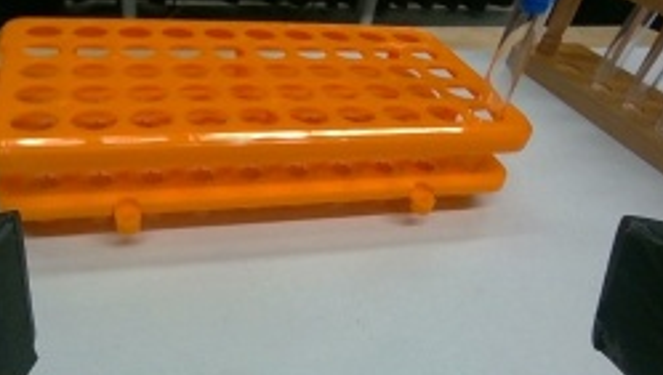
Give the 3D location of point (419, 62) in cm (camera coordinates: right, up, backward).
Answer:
(4.6, 6.8, -32.6)

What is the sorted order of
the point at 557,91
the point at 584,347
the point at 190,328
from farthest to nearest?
the point at 557,91 > the point at 584,347 > the point at 190,328

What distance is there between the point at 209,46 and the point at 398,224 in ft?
0.43

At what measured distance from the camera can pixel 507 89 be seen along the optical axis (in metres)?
0.28

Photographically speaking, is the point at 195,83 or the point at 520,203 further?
the point at 520,203

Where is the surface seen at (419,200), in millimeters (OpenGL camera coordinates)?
(40, -7, -277)

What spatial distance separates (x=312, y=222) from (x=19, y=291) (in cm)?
20.1

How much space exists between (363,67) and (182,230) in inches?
5.13

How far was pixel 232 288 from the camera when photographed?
0.23 m

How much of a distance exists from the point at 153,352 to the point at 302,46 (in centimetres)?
18.8

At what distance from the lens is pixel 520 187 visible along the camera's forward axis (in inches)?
13.19

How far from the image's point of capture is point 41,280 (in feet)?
0.70

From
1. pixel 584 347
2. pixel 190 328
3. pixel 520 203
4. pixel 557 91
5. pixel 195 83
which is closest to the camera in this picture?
pixel 190 328

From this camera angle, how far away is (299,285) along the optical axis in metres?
0.24

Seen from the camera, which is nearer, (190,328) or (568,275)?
(190,328)

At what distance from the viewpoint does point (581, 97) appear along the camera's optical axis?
42.7 centimetres

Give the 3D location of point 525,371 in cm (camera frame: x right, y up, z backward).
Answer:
(7.3, -7.0, -22.6)

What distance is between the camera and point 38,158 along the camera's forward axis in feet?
0.68

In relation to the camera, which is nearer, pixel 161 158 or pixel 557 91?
pixel 161 158

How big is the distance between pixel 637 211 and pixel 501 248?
0.10 m

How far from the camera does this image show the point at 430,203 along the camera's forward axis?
278 millimetres

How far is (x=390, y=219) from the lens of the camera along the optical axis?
0.943 ft

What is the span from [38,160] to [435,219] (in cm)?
18.5
